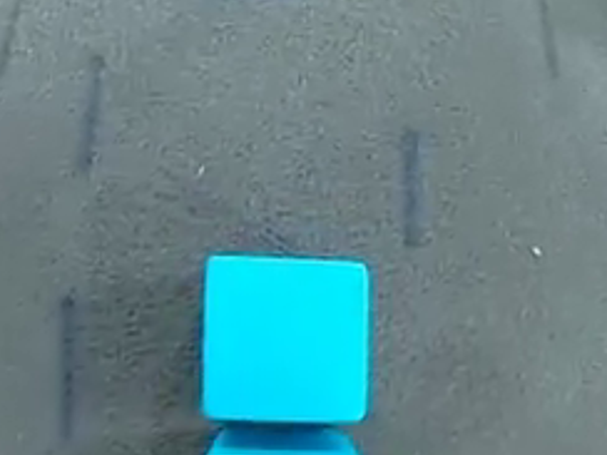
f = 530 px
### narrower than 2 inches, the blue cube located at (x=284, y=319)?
yes

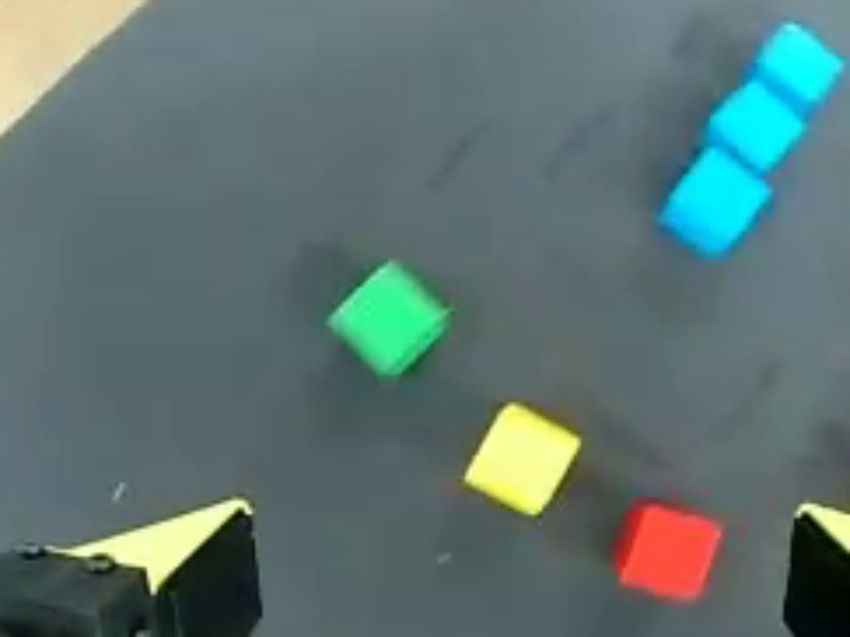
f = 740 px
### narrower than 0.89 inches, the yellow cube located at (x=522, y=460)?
no

